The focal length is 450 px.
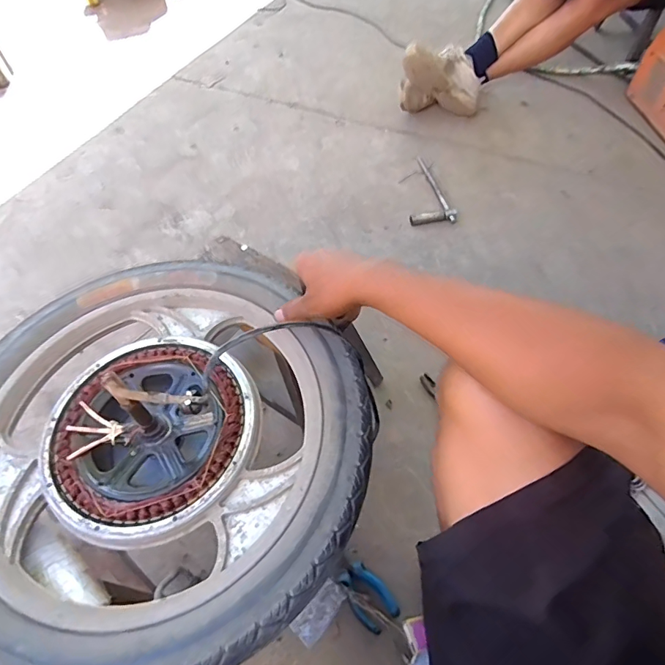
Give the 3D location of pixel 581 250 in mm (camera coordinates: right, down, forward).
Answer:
(536, -178, 976)

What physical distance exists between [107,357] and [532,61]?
1.29 metres

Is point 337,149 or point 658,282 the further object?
point 337,149

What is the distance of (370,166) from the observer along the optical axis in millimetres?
1105

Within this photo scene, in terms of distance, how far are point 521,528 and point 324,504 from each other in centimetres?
16.8

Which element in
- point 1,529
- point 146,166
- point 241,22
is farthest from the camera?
point 241,22

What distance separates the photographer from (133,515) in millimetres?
429

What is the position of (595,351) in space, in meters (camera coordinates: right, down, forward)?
(0.181, 0.013, 0.312)

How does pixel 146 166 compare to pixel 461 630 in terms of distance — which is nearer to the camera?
pixel 461 630

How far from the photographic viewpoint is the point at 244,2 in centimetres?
161.2

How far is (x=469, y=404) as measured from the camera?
0.40m

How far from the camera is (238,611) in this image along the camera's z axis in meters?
0.37

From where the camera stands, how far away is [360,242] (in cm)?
105.0

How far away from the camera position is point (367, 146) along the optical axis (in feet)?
3.92

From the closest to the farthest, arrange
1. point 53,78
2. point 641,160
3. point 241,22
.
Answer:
1. point 641,160
2. point 53,78
3. point 241,22

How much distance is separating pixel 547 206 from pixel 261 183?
678mm

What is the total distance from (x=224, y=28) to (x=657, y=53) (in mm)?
1288

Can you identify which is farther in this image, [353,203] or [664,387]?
[353,203]

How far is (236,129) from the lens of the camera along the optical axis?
126.1cm

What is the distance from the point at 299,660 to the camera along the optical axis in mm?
614

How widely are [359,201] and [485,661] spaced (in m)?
0.93

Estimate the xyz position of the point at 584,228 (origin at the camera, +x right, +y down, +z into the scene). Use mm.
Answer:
(544, -225, 976)

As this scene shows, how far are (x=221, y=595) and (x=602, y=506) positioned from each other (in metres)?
0.32
